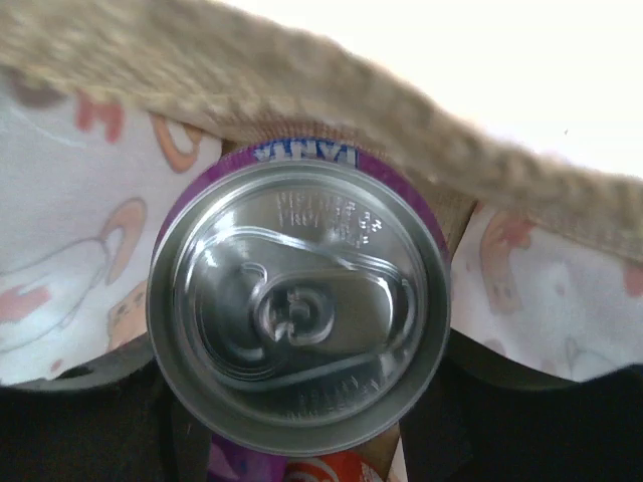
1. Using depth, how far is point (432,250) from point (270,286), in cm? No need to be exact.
3 centimetres
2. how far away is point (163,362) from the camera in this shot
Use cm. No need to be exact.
7 centimetres
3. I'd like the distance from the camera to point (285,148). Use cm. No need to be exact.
8 centimetres
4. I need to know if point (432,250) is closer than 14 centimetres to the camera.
yes
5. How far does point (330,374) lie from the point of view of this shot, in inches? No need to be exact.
3 inches
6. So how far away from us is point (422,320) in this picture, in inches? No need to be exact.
3 inches
